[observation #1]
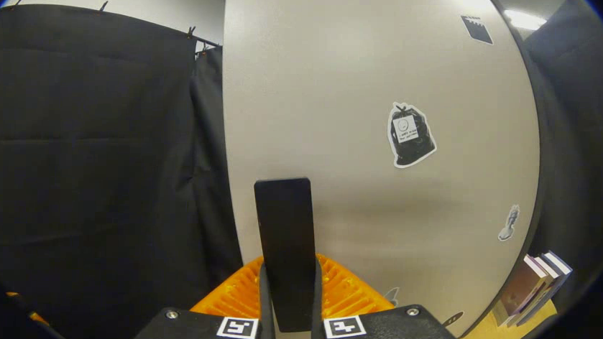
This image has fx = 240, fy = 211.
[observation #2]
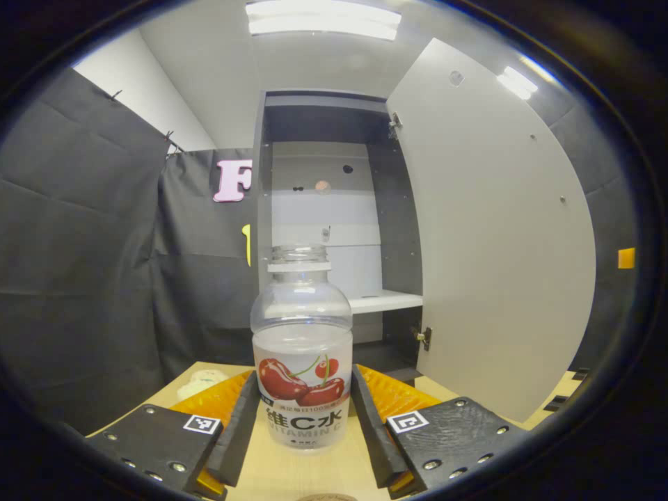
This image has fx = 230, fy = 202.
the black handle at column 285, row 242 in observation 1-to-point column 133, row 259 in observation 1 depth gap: 52 cm
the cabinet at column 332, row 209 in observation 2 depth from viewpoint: 75 cm
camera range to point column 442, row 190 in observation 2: 40 cm
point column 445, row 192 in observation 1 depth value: 15 cm
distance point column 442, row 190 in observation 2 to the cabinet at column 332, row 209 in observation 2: 41 cm
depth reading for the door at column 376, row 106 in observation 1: 15 cm
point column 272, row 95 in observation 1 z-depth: 16 cm
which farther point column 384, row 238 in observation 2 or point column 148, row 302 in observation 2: Point column 148, row 302 in observation 2
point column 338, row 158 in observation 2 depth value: 78 cm
